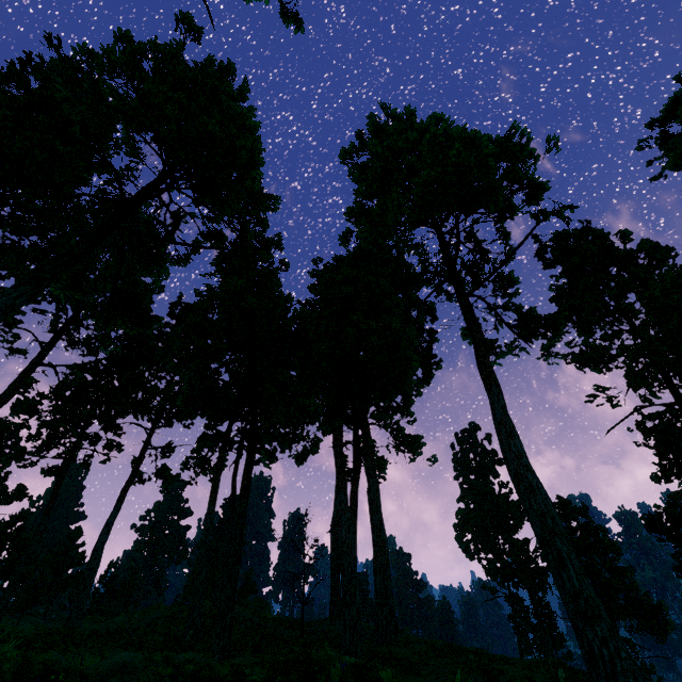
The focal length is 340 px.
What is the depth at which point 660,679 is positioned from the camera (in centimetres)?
4103

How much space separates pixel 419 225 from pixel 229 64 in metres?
14.4

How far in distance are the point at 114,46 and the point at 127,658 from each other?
1659cm

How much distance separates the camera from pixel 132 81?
13391mm

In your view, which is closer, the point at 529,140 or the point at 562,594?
the point at 562,594

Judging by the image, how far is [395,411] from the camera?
1806cm

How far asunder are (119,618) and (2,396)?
105 feet

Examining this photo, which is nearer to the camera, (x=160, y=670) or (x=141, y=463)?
(x=160, y=670)

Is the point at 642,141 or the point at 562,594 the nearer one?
the point at 562,594

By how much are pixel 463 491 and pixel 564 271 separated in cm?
4361

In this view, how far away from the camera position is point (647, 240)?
27.3 metres

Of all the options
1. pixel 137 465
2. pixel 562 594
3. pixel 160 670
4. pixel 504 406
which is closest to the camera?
pixel 160 670

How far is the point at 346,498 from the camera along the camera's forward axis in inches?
530

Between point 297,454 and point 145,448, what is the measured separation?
20453mm

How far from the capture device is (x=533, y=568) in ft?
176

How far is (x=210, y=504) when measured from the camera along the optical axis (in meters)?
24.5

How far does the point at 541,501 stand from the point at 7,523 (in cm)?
4670

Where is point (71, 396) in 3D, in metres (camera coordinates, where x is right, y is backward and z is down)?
(-21.64, -27.42, 4.50)

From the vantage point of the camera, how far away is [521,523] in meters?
52.5

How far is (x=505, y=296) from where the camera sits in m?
22.2

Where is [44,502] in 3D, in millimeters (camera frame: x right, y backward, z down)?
(-69135, -79438, 37609)

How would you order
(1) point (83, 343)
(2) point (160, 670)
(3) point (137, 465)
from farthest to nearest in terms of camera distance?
(1) point (83, 343), (3) point (137, 465), (2) point (160, 670)

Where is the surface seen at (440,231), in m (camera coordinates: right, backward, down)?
(7.33, -25.08, -8.03)
